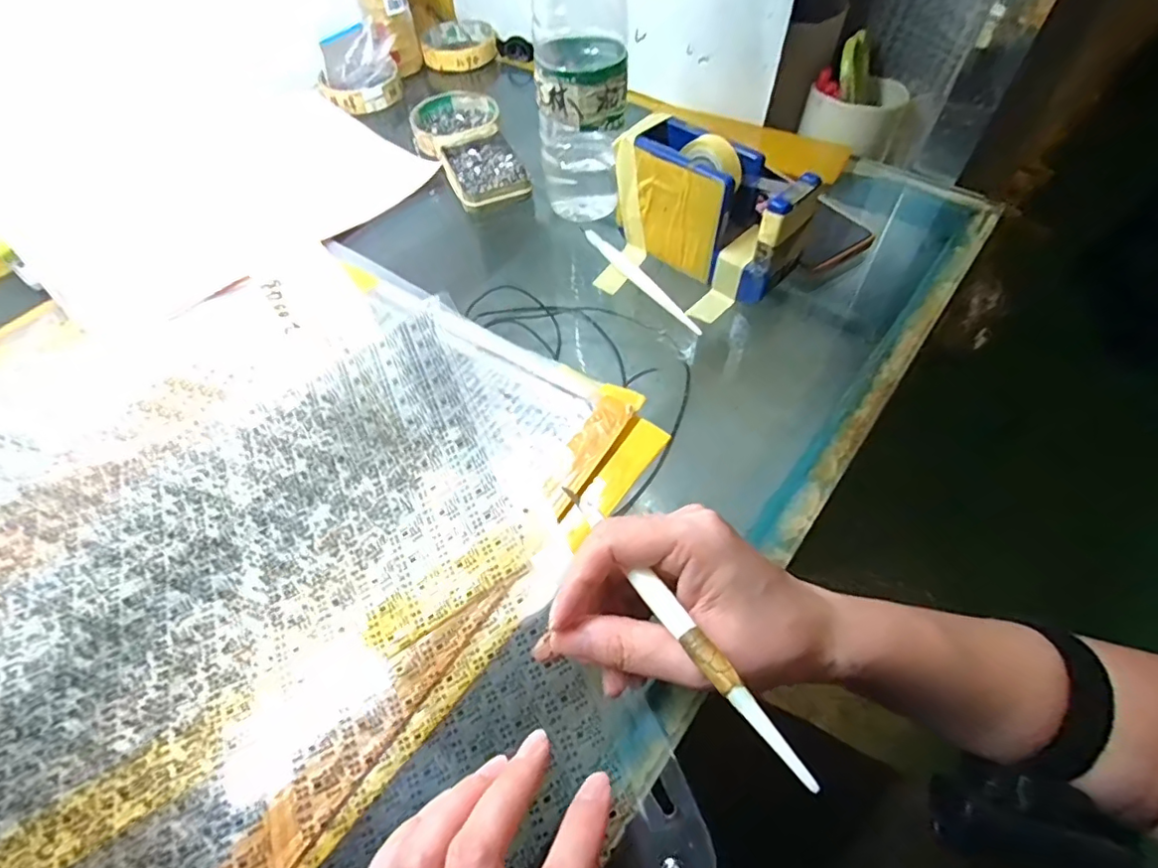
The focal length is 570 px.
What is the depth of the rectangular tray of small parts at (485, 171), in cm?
49.3
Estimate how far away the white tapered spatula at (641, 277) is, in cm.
41.1
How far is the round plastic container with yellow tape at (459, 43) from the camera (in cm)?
64.4
